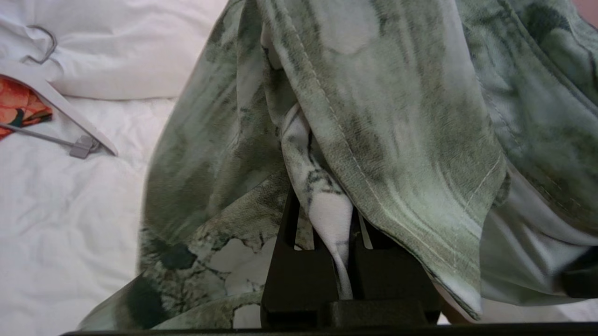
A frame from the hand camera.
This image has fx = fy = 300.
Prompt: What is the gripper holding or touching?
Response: Green and white patterned fabric

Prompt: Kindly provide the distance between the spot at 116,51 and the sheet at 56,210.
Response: 16.1 inches

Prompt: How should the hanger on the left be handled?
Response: Grasp its frame gently, avoiding snags

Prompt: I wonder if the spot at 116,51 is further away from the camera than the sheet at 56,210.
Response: yes

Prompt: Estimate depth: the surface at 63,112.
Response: 24.3 inches

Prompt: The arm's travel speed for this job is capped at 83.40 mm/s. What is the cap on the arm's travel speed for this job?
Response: The arm's travel speed is capped at 83.40 mm/s.

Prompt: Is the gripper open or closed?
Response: The gripper looks mostly closed, with its black fingers close together.

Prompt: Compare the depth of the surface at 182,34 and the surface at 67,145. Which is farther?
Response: the surface at 182,34

